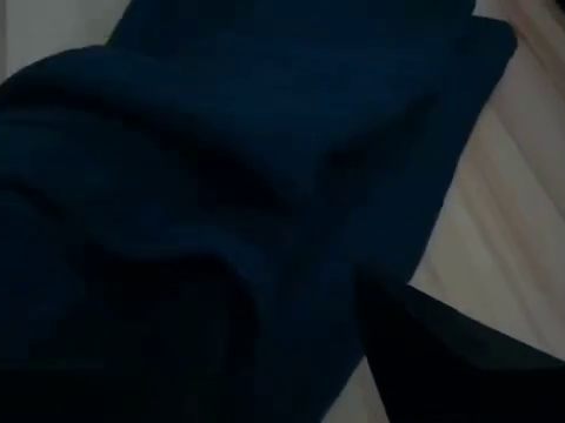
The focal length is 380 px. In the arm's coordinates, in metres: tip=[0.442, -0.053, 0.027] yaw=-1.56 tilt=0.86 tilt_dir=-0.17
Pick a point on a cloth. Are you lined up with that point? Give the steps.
Cloth: at (207, 176)
Spot straight below the gripper: (267, 303)
Error right in the picture ≈ -0.026 m
Error up in the picture ≈ 0.035 m
Picture right, in the arm's axes = (cos(yaw), sin(yaw)) = (cos(-1.56), sin(-1.56)) = (0.011, -1.000)
Picture up, in the arm's axes = (-sin(yaw), cos(yaw)) = (1.000, 0.011)
Move = error right × picture right + error up × picture up = -0.026 × (0.011, -1.000) + 0.035 × (1.000, 0.011) = (0.035, 0.026) m
Target = tip + move = (0.442, -0.053) + (0.035, 0.026) = (0.477, -0.027) m
Distance to move = √(0.035² + 0.026²) = 0.044 m
Lined up (within 0.02 m)? 0.044 ≥ 0.02, so no
